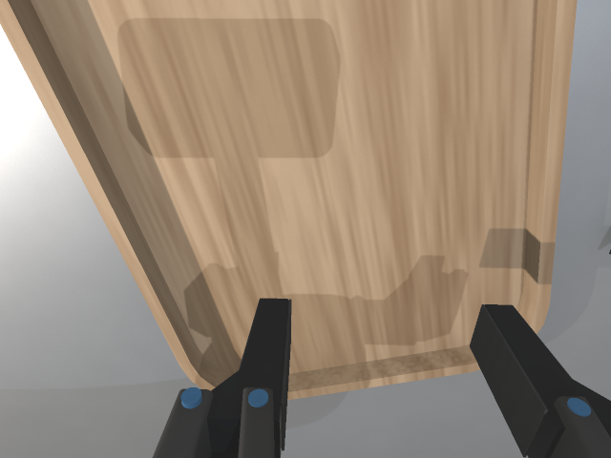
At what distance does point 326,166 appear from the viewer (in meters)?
0.156

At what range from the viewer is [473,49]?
0.136 m

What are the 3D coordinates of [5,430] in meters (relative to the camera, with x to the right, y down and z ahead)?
(-0.182, 0.122, 0.238)

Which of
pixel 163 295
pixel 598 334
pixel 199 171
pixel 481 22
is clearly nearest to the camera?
pixel 481 22

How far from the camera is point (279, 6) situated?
0.130 metres

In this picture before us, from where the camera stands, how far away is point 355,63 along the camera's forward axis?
138 millimetres

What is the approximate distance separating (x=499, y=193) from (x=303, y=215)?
0.266 feet

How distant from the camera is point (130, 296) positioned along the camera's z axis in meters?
0.190

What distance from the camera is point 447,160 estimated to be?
155 mm

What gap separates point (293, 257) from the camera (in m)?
0.176

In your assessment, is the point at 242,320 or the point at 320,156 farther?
the point at 242,320

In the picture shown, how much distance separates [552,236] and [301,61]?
0.119 metres

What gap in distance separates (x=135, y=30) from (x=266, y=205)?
3.04 inches

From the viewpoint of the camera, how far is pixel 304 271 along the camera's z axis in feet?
0.589

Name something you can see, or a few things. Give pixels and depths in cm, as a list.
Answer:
- tray (316, 167): 15.6 cm

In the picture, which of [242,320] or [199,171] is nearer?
[199,171]

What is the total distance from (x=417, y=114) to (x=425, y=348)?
12.0 cm

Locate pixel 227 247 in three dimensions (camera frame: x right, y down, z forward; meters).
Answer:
(-0.034, 0.008, 0.173)
